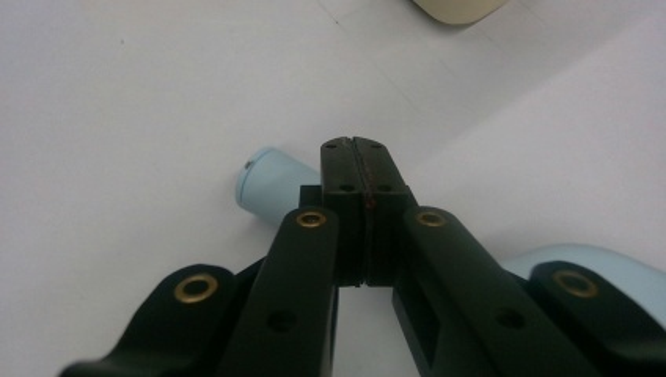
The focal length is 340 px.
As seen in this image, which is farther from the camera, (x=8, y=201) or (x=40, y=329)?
(x=8, y=201)

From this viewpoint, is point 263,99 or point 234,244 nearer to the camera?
point 234,244

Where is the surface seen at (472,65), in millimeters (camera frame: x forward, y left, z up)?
(183, -75, 67)

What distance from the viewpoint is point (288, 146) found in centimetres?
17.7

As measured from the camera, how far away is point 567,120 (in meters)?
0.170

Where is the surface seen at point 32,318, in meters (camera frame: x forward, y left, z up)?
(0.161, 0.143, -0.061)

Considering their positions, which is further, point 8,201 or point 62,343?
point 8,201

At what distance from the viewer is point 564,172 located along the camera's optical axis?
0.535ft

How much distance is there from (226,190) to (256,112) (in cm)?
4.6

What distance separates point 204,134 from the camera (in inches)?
7.19

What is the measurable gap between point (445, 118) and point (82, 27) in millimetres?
226

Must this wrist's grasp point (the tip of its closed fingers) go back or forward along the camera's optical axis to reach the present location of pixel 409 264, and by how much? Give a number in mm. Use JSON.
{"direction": "back", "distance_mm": 32}

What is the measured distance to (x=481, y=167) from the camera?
167 mm

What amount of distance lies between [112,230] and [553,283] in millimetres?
187

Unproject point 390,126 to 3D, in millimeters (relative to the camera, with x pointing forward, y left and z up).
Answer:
(176, -29, 32)

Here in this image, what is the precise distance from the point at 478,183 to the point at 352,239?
10.3 centimetres

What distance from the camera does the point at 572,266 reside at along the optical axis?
6.5 cm

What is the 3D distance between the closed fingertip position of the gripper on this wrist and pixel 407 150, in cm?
7.3

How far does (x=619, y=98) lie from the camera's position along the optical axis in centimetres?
17.2

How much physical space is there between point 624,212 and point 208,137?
8.11 inches

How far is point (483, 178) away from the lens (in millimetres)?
165

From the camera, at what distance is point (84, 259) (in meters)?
0.167

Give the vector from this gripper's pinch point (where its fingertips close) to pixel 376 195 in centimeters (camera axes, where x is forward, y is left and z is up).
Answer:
(-2.2, -0.6, -0.6)

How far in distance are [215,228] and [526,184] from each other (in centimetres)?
15.2

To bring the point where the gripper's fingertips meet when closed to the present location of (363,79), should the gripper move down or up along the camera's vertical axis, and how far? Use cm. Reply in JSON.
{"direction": "up", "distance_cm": 5.5}
